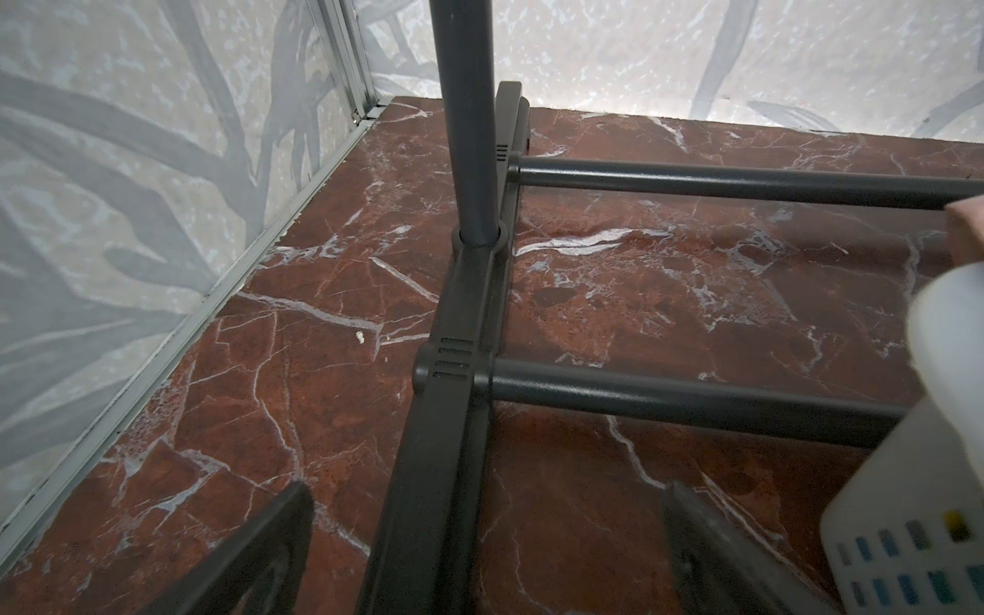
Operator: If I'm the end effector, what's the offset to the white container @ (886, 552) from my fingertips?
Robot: Right by 4.7 in, down by 0.8 in, back by 0.0 in
